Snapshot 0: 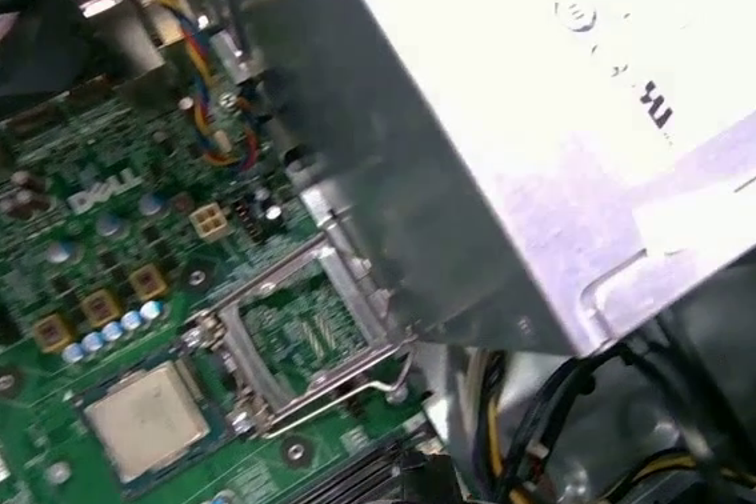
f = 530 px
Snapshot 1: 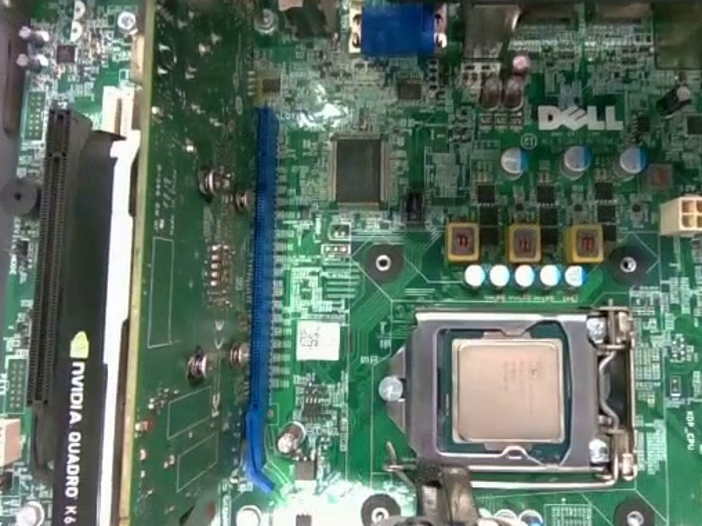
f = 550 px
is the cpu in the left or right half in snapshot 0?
left
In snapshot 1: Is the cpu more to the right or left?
right
